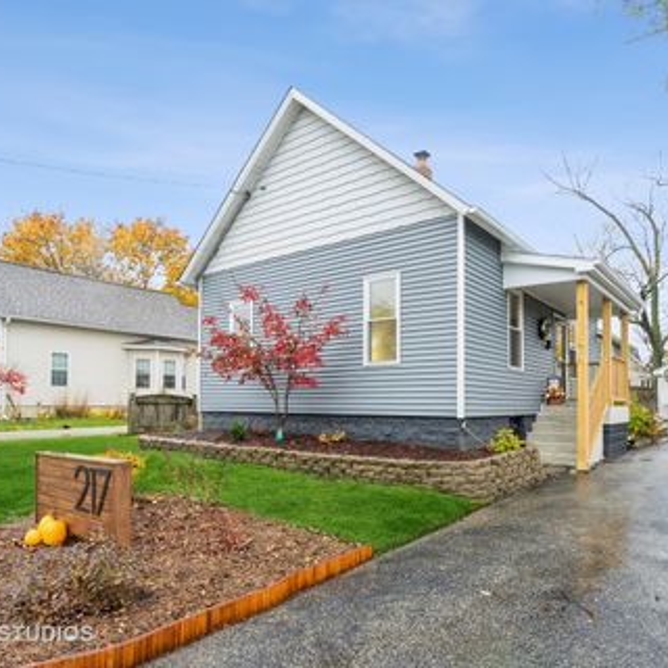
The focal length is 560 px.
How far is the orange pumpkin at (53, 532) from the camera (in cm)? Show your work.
Opposite edges: (50, 515), (50, 546)
Actual size ≈ 28.2 cm
Size in pixels = 546 − 515 = 31 px
Distance = focal length × actual size ÷ size in pixels = 560 × 28.2 ÷ 31 = 509.4 cm
